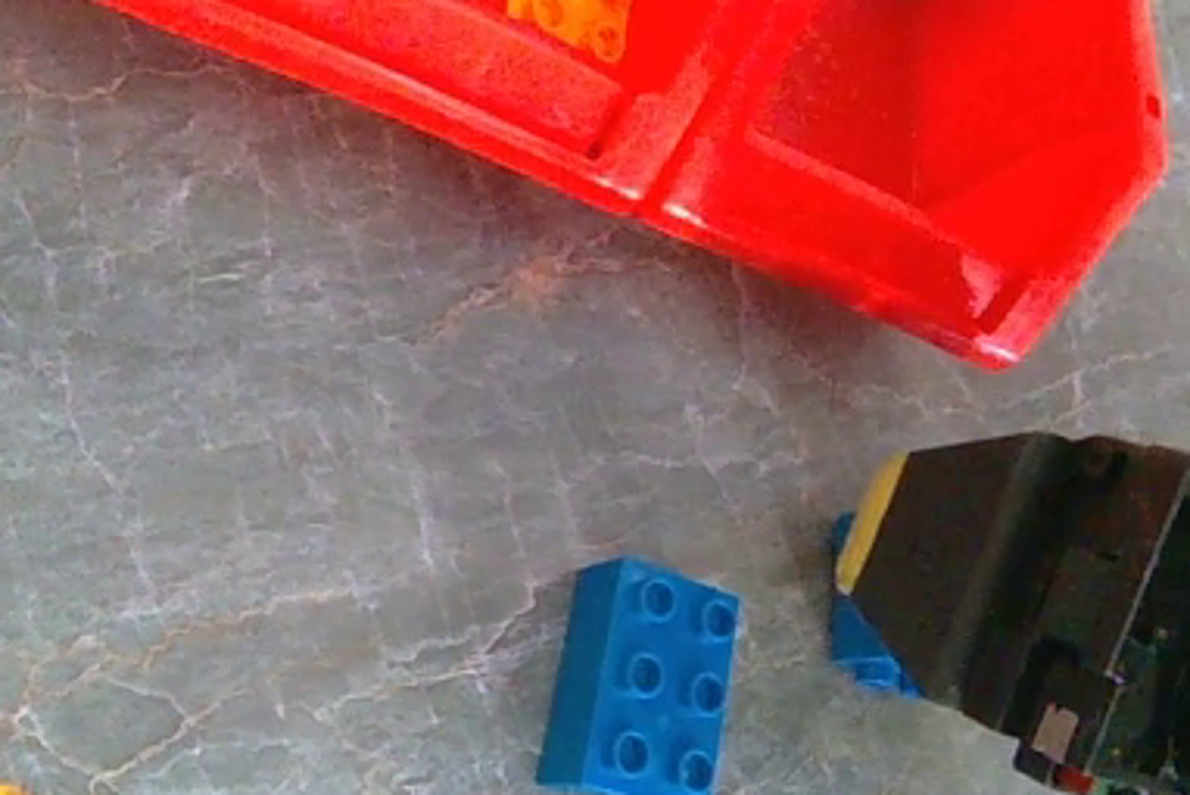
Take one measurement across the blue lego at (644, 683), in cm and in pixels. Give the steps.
True span ≈ 3.6 cm
Opposite edges: (562, 666), (726, 700)
Span in pixels = √((726 − 562)² + (700 − 666)²) = 167 px
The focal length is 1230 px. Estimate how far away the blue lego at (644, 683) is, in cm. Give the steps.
Depth = focal length × true span / span in pixels = 1230 × 3.6 / 167 = 26.5 cm
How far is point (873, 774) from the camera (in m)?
0.306
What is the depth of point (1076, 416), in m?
0.389
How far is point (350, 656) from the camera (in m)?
0.242
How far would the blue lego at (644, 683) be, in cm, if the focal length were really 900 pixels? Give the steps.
Depth = focal length × true span / span in pixels = 900 × 3.6 / 167 = 19.4 cm
